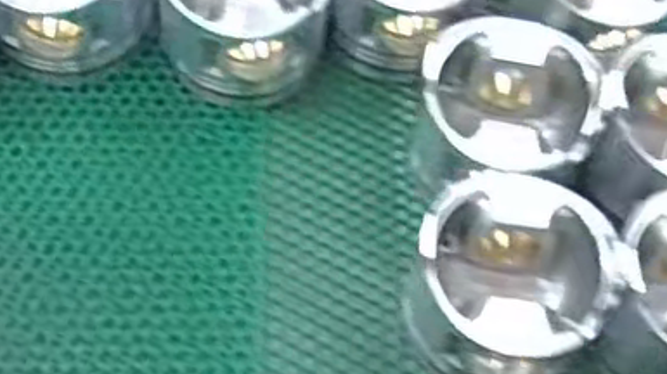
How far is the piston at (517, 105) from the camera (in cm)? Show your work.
Opposite edges: (419, 110), (603, 112)
Actual size ≈ 12.1 cm
Size in pixels = √((603 - 419)² + (112 - 110)²) = 184 px
Focal length ≈ 1070 px
Distance from the camera = focal length · actual size / size in pixels = 1070 · 12.1 / 184 = 70.4 cm
